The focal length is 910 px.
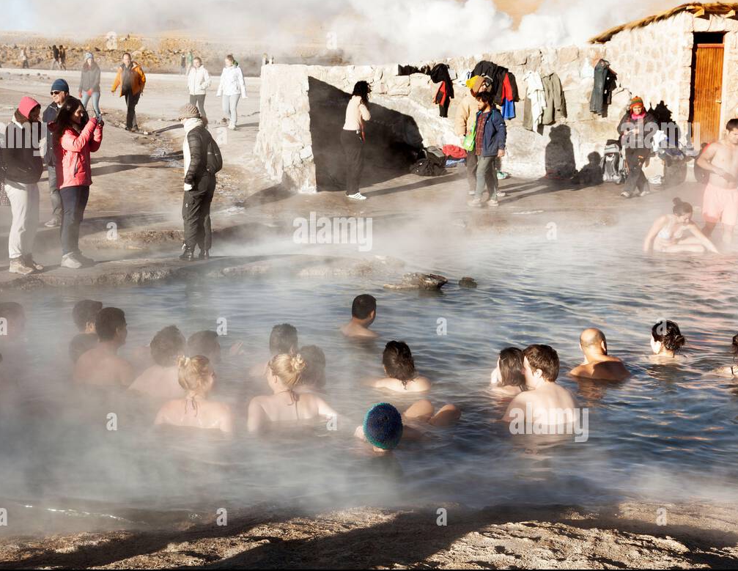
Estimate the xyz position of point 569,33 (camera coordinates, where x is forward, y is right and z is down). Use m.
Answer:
(37.96, 8.29, -10.45)

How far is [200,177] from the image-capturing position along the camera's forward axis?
10.9m

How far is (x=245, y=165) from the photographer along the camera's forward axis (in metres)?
18.2

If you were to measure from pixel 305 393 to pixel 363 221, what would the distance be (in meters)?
8.05

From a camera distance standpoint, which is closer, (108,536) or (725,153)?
(108,536)

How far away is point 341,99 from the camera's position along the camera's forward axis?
18587 millimetres

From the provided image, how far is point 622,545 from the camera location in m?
4.74

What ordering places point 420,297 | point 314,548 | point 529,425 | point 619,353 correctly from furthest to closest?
point 420,297, point 619,353, point 529,425, point 314,548

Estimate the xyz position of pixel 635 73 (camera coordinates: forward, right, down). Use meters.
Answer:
(19.45, 5.64, -4.48)

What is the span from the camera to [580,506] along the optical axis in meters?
5.66

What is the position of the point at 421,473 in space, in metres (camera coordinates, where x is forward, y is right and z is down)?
(6.31, 0.36, 1.29)

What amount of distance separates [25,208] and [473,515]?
6.50 m

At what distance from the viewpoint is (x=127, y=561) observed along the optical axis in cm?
445

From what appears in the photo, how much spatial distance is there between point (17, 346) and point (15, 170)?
2264 mm

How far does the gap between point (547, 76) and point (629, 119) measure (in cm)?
276

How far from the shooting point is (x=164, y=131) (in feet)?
73.4

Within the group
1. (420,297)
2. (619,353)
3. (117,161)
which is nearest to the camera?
(619,353)

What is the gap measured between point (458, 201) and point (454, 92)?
13.2 feet

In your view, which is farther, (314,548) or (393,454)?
(393,454)

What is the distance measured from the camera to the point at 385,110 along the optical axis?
19797mm

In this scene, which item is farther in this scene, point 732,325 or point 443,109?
point 443,109

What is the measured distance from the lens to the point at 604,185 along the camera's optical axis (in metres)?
18.8
